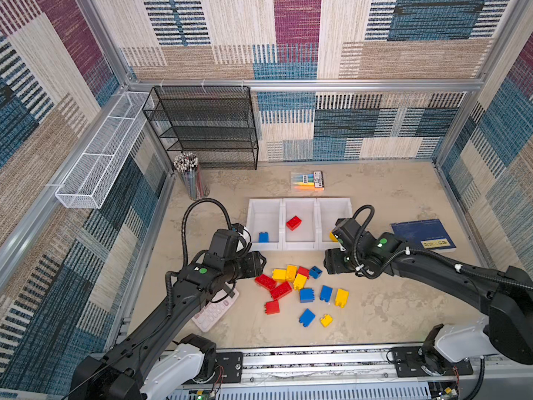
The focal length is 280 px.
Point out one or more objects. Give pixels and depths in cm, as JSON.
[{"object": "blue lego beside yellow", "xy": [326, 291], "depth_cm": 87.2}, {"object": "small red lego", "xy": [271, 307], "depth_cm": 84.6}, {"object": "black wire shelf rack", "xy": [214, 125], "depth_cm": 111.2}, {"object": "pencil cup with pencils", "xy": [188, 166], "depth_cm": 97.7}, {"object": "small yellow lego", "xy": [327, 320], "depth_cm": 81.4}, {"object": "blue lego", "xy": [306, 318], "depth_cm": 82.3}]
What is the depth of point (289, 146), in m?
1.201
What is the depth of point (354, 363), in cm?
76.9
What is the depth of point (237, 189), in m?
1.144
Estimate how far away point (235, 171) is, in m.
1.206
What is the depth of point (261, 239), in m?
0.963
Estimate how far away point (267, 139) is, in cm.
117.5
